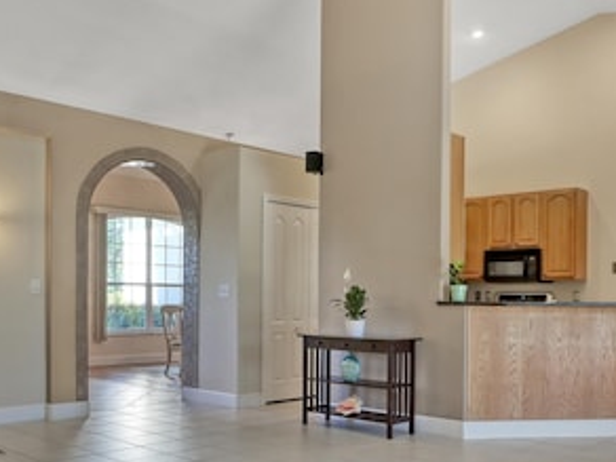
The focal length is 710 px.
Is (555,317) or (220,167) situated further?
(220,167)

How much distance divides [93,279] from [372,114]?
6.32 m

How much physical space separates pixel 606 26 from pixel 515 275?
3.07m

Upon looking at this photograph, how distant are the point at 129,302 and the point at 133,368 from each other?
1.09 metres

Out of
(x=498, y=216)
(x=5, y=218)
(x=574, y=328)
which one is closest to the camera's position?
(x=574, y=328)

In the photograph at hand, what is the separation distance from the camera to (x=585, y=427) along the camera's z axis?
17.5ft

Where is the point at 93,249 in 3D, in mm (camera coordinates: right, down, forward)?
(-3114, 305, 11023)

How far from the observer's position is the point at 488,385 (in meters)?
5.37

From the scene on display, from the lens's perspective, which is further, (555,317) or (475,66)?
(475,66)

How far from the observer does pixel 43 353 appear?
21.6ft

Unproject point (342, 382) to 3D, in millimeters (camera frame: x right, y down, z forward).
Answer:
(307, 1294, 5999)

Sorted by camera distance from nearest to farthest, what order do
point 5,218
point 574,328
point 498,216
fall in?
point 574,328, point 5,218, point 498,216

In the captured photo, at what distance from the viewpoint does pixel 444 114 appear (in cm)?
571

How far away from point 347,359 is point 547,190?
12.1 feet

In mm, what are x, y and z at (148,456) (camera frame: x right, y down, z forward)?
(-1069, 1548, 4957)

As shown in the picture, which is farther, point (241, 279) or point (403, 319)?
point (241, 279)

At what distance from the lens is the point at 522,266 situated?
26.9 ft

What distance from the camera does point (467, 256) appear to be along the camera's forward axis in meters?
8.85

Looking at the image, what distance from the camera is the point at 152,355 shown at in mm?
11668

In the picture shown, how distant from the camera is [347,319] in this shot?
6.02 metres

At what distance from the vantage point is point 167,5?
6122 mm

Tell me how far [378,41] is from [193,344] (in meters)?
3.65

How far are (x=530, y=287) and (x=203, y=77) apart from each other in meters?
4.44
